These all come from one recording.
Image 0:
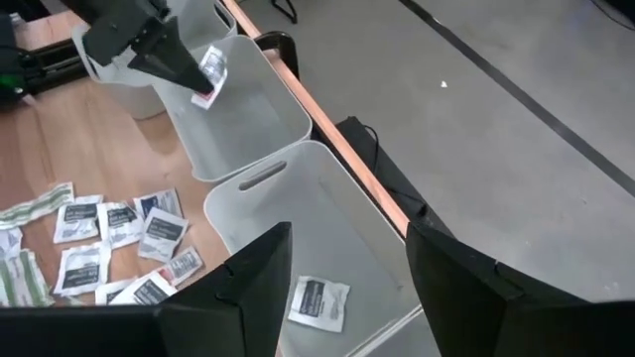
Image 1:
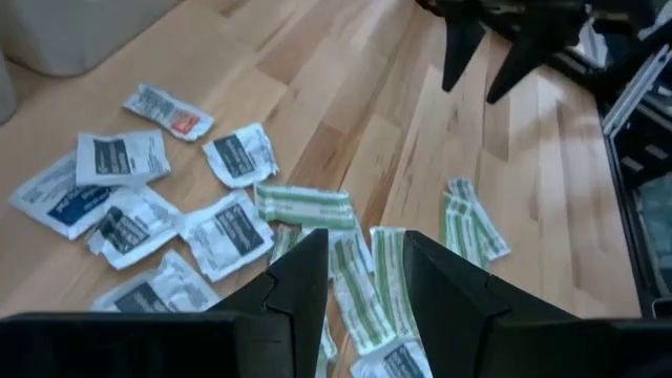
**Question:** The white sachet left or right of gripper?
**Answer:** left

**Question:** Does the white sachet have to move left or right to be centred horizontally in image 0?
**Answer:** right

